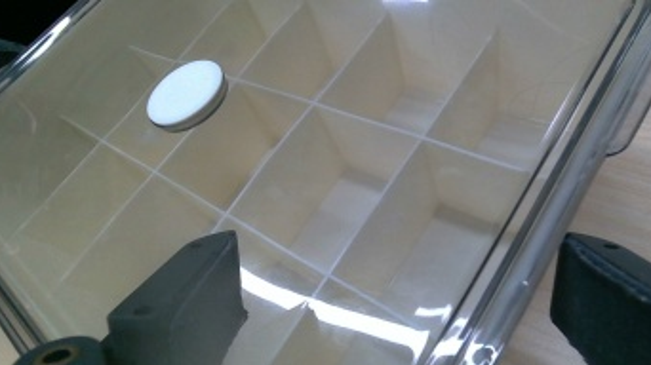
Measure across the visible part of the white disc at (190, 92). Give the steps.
Actual size ≈ 3.4 cm
Edges: (157, 126), (217, 65)
Size in the image = √((217 - 157)² + (126 - 65)²) = 86 px
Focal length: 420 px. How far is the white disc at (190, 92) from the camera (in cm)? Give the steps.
Distance = focal length × actual size / size in the image = 420 × 3.4 / 86 = 16.6 cm
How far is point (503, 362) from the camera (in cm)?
15.8
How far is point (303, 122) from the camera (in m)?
0.184
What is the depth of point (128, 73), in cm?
26.9
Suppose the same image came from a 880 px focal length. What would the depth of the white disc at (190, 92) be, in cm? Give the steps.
Distance = focal length × actual size / size in the image = 880 × 3.4 / 86 = 34.8 cm
